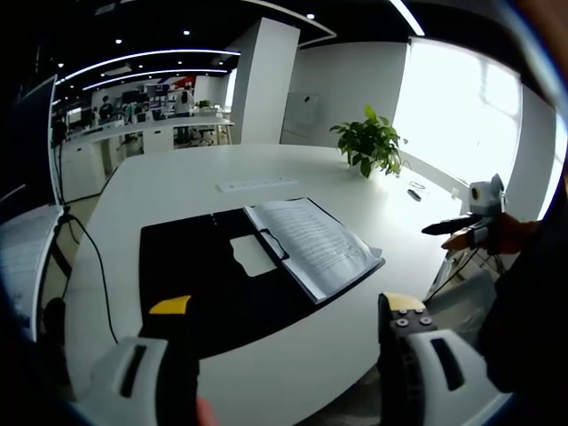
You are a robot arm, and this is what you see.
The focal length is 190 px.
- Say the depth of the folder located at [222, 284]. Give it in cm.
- 28.2 cm
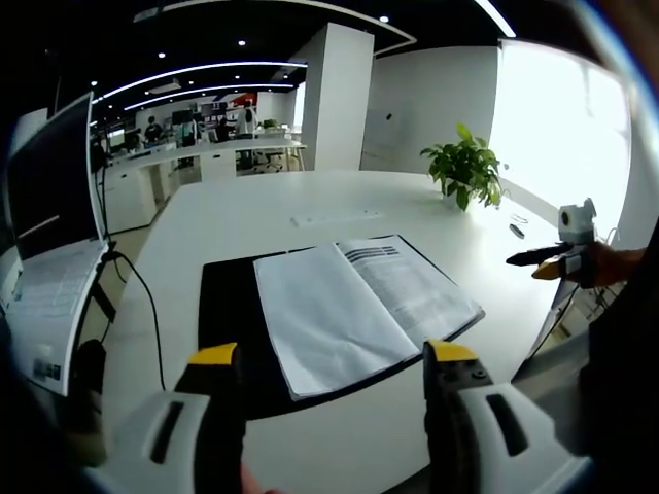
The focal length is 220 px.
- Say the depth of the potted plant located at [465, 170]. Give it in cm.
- 72.1 cm
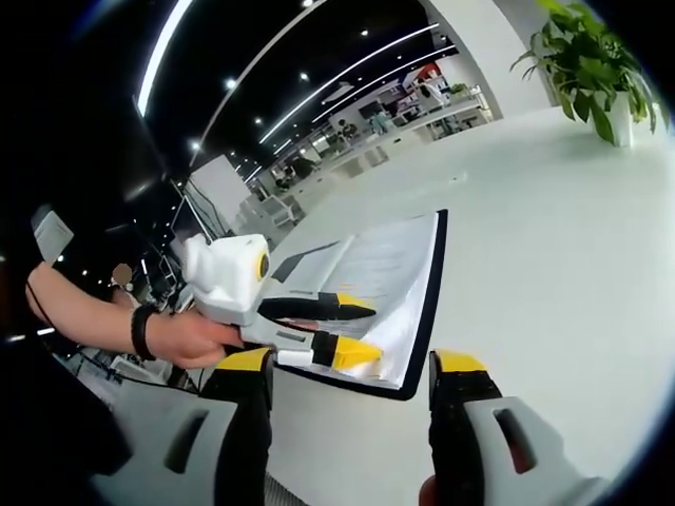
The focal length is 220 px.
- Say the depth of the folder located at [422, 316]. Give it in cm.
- 22.2 cm
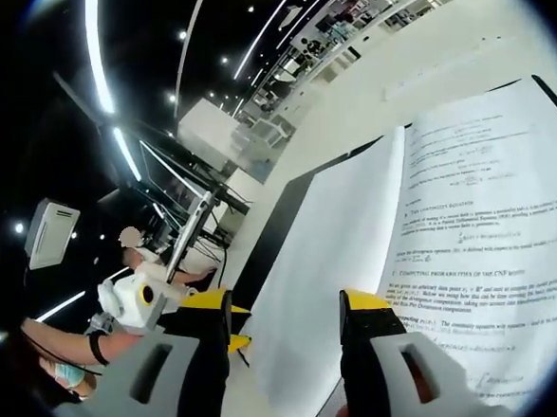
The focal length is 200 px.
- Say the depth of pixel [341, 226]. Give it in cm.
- 20.0 cm
